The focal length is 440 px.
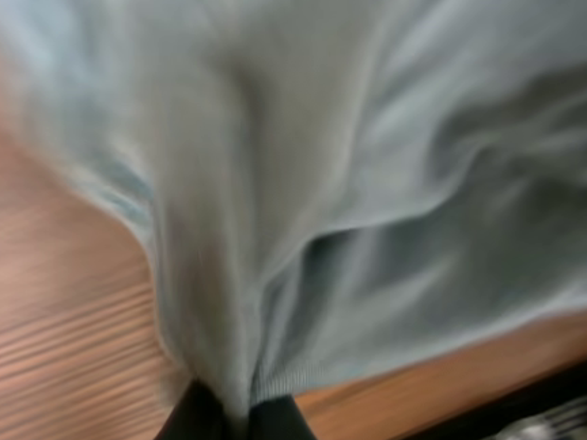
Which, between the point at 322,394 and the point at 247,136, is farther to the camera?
the point at 322,394

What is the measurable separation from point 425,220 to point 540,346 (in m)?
0.158

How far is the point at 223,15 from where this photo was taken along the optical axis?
0.117 meters

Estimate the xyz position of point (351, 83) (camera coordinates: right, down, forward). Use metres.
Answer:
(0.018, -0.043, 0.141)

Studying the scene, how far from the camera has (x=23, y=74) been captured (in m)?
0.106

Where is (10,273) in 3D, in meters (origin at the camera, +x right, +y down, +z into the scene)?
(-0.094, 0.018, 0.136)

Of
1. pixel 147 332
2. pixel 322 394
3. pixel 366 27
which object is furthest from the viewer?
pixel 322 394

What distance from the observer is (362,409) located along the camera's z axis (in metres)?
0.267

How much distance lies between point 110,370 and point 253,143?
114 mm

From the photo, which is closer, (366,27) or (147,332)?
(366,27)

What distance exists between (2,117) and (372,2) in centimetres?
10.7

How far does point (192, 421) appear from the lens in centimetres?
6.2

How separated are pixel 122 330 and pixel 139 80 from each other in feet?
0.322

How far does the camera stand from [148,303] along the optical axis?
0.164 m

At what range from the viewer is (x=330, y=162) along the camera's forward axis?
0.512 feet

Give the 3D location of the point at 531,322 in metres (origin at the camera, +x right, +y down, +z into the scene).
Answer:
(0.135, 0.059, 0.269)

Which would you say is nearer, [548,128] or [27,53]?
[27,53]

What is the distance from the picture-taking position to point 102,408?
0.628ft

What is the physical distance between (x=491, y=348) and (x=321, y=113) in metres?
0.198

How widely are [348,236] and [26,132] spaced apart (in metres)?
0.121

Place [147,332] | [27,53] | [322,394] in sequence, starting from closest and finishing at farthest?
[27,53]
[147,332]
[322,394]

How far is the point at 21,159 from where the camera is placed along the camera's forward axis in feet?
0.379

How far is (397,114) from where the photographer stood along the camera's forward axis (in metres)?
0.156
